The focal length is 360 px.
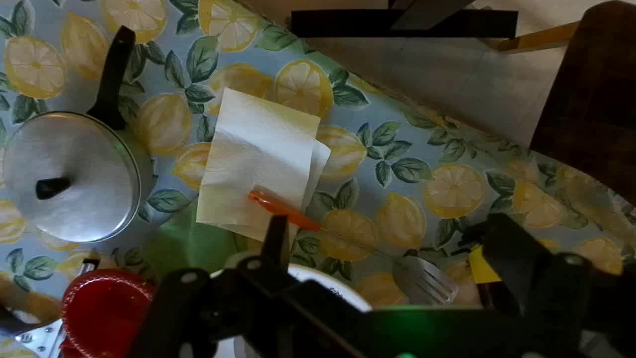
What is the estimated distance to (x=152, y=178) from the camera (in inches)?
19.35

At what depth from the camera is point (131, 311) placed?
528 millimetres

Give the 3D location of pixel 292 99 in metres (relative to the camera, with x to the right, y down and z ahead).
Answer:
(-0.036, -0.104, 0.461)

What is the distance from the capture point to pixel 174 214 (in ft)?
1.672

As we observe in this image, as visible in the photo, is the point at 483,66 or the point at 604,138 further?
the point at 483,66

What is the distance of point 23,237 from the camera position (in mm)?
532

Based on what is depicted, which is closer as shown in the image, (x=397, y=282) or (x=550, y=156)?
(x=397, y=282)

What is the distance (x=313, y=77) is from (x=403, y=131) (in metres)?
0.132

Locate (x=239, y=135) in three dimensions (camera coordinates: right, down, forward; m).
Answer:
(-0.105, -0.058, 0.465)

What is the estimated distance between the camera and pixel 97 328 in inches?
20.19

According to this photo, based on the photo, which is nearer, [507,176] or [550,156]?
[507,176]

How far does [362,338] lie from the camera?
0.076 metres

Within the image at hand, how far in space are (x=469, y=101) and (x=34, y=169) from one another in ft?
3.853

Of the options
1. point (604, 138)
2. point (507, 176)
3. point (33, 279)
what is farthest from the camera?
point (604, 138)

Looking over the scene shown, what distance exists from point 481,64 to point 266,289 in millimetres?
1277

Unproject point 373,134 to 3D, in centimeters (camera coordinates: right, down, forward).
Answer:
(6.7, -6.1, 46.5)

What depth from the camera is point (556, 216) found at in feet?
1.555

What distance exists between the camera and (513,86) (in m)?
1.199

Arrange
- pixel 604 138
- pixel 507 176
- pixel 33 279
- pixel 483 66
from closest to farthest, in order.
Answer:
pixel 507 176 → pixel 33 279 → pixel 604 138 → pixel 483 66

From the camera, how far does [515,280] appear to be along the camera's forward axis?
0.446 feet

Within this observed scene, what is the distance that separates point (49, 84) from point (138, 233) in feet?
0.739

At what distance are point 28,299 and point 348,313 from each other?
26.48 inches

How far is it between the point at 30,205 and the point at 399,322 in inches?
20.42
